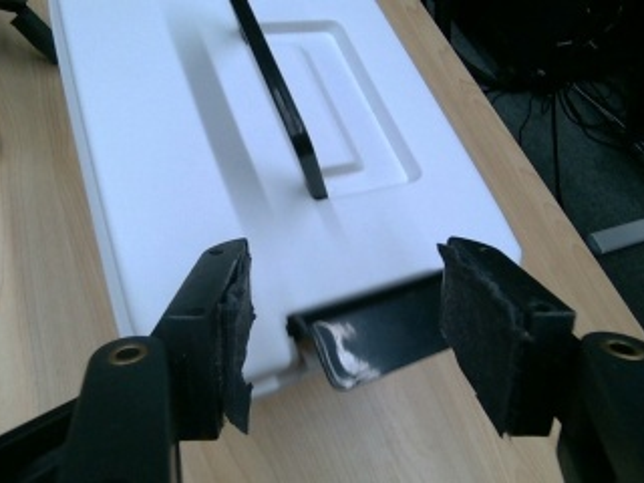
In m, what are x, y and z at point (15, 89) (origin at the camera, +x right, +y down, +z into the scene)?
(-0.242, -0.120, 0.335)

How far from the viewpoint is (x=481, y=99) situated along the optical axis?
481 millimetres

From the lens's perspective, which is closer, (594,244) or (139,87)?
(139,87)

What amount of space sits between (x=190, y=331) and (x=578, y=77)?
2.018m

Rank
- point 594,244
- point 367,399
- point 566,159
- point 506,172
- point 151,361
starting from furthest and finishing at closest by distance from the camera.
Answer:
point 566,159
point 594,244
point 506,172
point 367,399
point 151,361

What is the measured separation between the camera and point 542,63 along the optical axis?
1.529 meters

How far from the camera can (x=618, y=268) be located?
4.439ft

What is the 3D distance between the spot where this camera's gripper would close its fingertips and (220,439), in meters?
0.206

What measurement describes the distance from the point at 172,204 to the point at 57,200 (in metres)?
0.194

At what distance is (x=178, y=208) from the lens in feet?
0.545

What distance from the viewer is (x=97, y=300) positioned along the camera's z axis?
0.936ft

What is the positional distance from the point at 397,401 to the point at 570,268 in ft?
0.720

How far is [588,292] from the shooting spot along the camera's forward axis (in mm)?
401

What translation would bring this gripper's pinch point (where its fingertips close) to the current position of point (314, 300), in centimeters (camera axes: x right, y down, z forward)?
(-0.9, 1.6, 5.4)

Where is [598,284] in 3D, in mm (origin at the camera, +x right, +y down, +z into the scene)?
(256, 40, 409)

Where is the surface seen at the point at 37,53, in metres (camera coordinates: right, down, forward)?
(-0.237, -0.157, 0.355)

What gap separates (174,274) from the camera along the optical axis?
152 mm

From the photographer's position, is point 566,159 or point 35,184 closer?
point 35,184

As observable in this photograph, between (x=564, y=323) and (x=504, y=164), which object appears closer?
(x=564, y=323)

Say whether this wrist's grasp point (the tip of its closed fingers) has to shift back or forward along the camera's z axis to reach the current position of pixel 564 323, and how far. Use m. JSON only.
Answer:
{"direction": "back", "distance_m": 0.043}

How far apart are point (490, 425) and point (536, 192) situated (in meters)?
0.238

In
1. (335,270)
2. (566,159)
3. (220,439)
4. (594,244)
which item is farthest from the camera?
(566,159)

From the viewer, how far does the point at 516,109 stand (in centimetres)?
159.4

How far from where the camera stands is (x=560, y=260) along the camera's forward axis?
1.343ft

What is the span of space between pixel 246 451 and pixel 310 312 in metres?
0.154

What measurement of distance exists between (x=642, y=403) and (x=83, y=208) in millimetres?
333

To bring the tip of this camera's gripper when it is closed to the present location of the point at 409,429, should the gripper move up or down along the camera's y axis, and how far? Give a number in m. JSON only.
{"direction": "down", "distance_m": 0.124}
